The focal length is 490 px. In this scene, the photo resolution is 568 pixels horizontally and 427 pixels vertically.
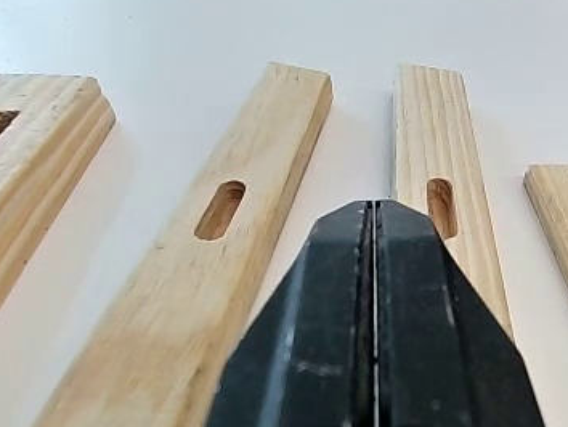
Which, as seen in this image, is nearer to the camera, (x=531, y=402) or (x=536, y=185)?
(x=531, y=402)

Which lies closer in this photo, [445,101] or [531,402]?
[531,402]

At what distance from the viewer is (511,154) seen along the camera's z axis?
225mm

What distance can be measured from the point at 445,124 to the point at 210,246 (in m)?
0.122

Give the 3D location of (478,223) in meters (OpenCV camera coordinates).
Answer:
(0.071, 0.004, 0.170)

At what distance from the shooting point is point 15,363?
6.39 inches

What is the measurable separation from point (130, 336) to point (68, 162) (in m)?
0.105

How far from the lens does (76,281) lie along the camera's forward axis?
0.601ft

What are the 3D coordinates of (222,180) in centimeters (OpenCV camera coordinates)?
(-2.3, -1.3, 19.6)

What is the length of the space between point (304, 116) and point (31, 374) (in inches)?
5.60

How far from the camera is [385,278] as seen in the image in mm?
67

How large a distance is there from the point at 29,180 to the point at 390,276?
172mm

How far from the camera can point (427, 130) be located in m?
0.214

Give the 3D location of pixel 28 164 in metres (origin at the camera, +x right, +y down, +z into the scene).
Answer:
(-0.095, -0.019, 0.203)

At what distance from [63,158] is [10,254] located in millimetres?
48

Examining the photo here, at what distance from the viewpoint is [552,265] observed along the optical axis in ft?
0.567

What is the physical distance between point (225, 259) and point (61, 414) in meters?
0.059

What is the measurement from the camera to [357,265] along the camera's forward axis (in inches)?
2.77

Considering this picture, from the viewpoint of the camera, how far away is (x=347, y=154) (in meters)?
0.232

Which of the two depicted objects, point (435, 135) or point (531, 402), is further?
point (435, 135)

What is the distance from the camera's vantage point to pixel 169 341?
0.466 feet
